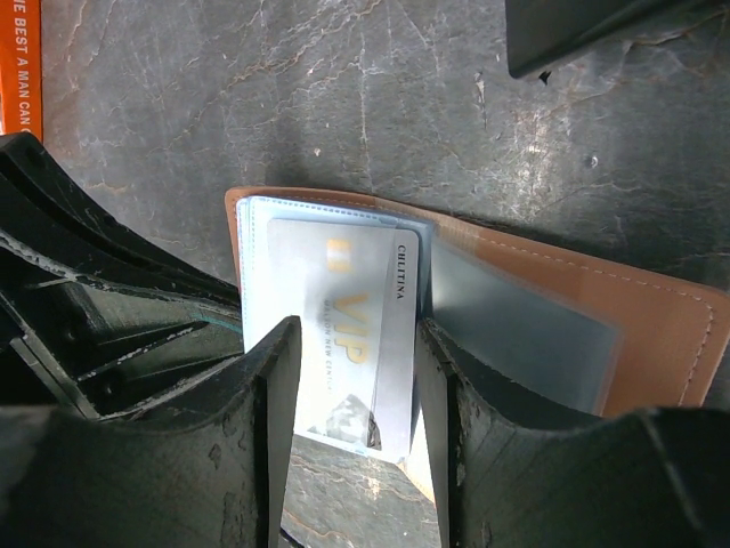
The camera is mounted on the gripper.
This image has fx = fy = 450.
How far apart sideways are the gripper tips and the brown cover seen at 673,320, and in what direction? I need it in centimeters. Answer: right 7.1
